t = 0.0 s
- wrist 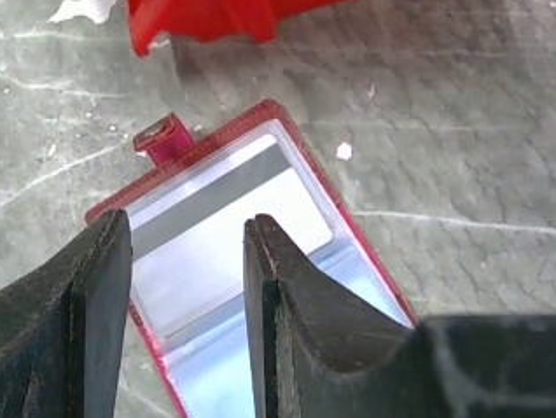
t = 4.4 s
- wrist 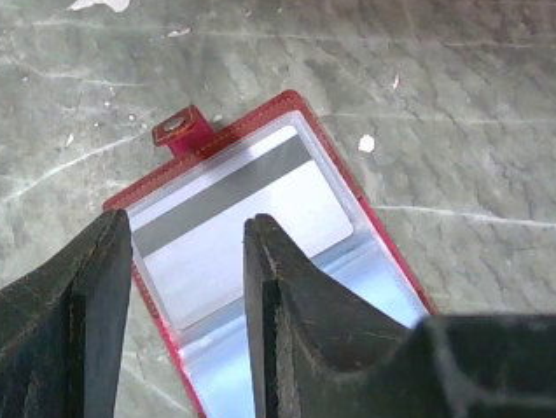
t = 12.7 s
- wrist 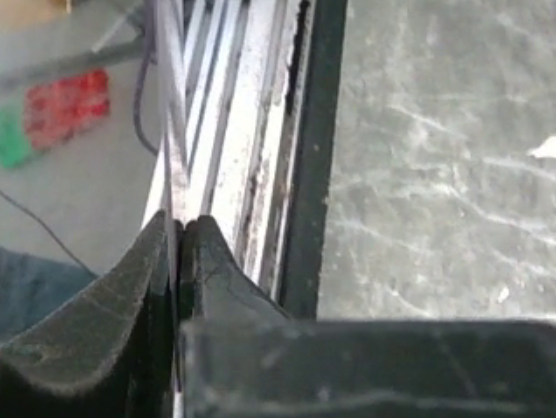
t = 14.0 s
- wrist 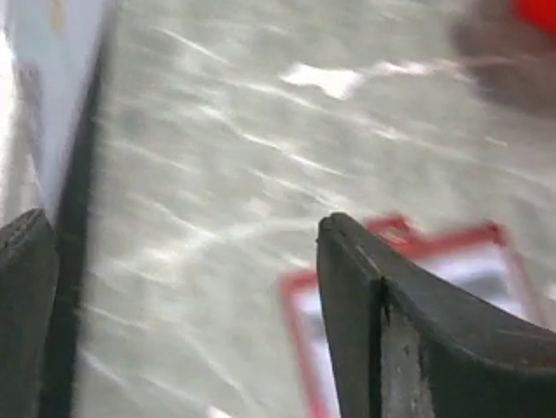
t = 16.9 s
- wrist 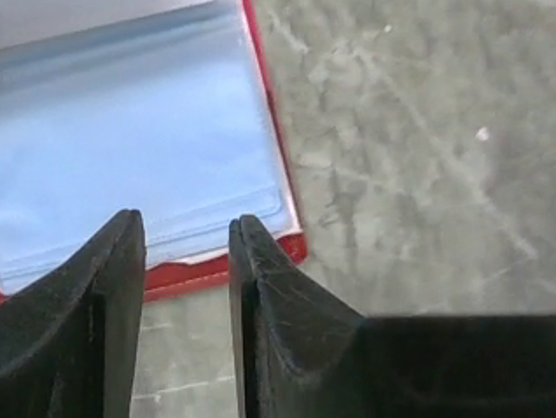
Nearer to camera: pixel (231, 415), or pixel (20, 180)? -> pixel (20, 180)
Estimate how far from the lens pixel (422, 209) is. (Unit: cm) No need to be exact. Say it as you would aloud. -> twenty-four centimetres
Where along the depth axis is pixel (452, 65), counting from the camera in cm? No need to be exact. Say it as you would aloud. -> twenty-three centimetres
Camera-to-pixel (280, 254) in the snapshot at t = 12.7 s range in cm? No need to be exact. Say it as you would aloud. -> thirty-eight centimetres
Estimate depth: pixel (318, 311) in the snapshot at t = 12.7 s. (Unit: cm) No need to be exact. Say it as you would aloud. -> thirty-five centimetres
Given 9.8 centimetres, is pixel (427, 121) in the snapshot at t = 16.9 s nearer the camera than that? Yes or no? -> no
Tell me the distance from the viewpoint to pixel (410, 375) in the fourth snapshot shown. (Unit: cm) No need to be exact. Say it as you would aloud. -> eight centimetres
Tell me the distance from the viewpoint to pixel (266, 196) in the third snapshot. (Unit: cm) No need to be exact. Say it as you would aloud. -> forty centimetres
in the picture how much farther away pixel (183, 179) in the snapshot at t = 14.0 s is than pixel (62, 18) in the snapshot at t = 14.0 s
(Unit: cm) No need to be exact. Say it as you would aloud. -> twenty-five centimetres
